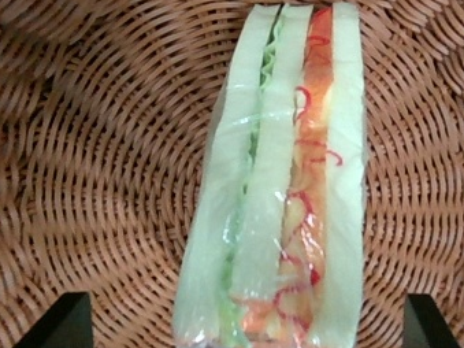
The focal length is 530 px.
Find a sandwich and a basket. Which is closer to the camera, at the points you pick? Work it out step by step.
Sandwich: at (281, 193), depth ≈ 15.9 cm
Basket: at (28, 137), depth ≈ 24.2 cm
Comparison: 15.9 < 24.2
Closer: sandwich
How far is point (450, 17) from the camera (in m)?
0.231
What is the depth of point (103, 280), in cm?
25.1
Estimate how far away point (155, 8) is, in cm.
24.2
